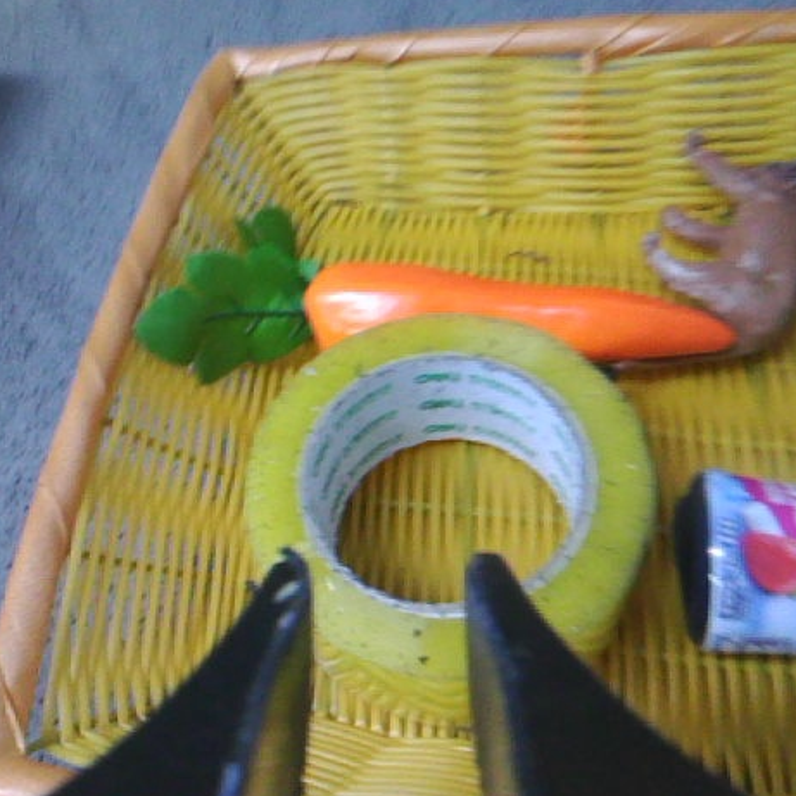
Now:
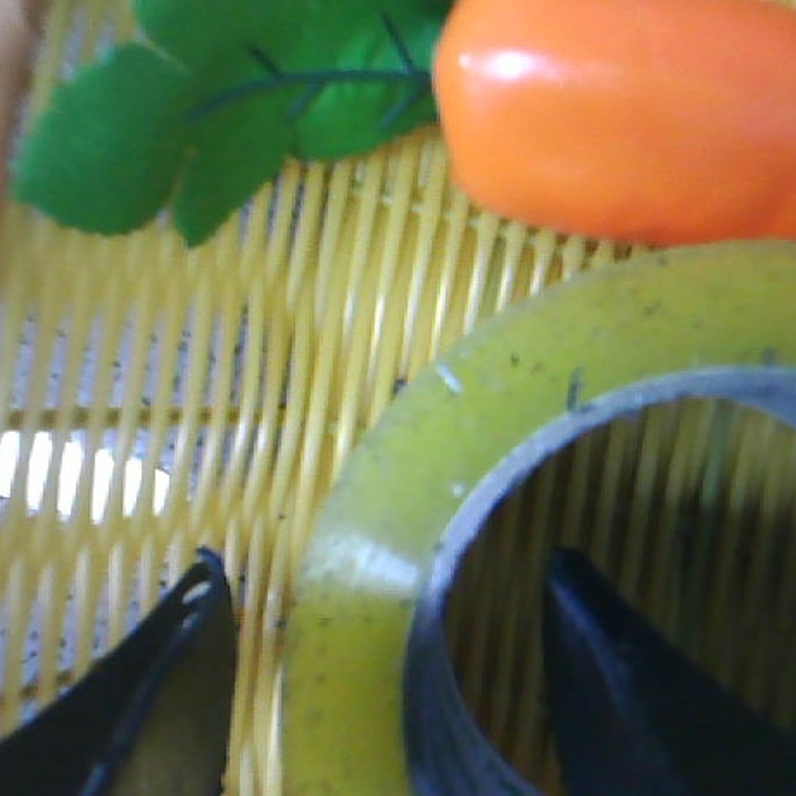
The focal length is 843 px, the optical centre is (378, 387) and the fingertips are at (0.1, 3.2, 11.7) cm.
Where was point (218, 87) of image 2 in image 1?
[216, 312]
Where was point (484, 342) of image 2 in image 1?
[323, 360]
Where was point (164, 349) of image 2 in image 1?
[189, 427]
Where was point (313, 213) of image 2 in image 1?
[261, 386]
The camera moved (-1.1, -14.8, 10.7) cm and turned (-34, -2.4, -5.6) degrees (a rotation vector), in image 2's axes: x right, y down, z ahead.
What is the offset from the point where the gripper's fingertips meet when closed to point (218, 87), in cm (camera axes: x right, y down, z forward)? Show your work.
In image 1: (216, 312)
Lens distortion: small
Without the rotation = (216, 312) rotated by (34, 2.4, 5.6) degrees = (252, -314)
Parallax in y = -314 - 87 = -401 px
Pixels from centre = -314 - 387 = -701 px
Depth = (focal length * move down - pixels from centre * move ahead) / parallax = (843 * (-14.8) - (-701) * 10.7) / (-401) = (-12476.4 - (-7500.7)) / (-401) = -4975.7 / (-401) = 12.4 cm
Right of the camera = (x - centre x) * depth / focal length = (218 - 378) * 12.4 / 843 = -2.4 cm
Down from the camera = (y - centre y) * depth / focal length = (87 - 387) * 12.4 / 843 = -4.4 cm
Offset = (right, down, depth) - fingertips = (-2.4, -4.4, 12.4) - (0.1, 3.2, 11.7) = (-2.5, -7.6, 0.7) cm
Would closing now pinch that exact spot? no
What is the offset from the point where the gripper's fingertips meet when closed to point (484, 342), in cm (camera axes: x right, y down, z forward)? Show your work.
In image 1: (323, 360)
Lens distortion: small
Without the rotation = (323, 360) rotated by (34, 2.4, 5.6) degrees = (383, -225)
Parallax in y = -225 - 342 = -567 px
Pixels from centre = -225 - 387 = -612 px
Depth = (focal length * move down - pixels from centre * move ahead) / parallax = (843 * (-14.8) - (-612) * 10.7) / (-567) = (-12476.4 - (-6548.4)) / (-567) = -5928 / (-567) = 10.5 cm
Right of the camera = (x - centre x) * depth / focal length = (484 - 378) * 10.5 / 843 = 1.3 cm
Down from the camera = (y - centre y) * depth / focal length = (342 - 387) * 10.5 / 843 = -0.6 cm
Offset = (right, down, depth) - fingertips = (1.3, -0.6, 10.5) - (0.1, 3.2, 11.7) = (1.2, -3.8, -1.2) cm
Would closing now pinch that exact spot? no
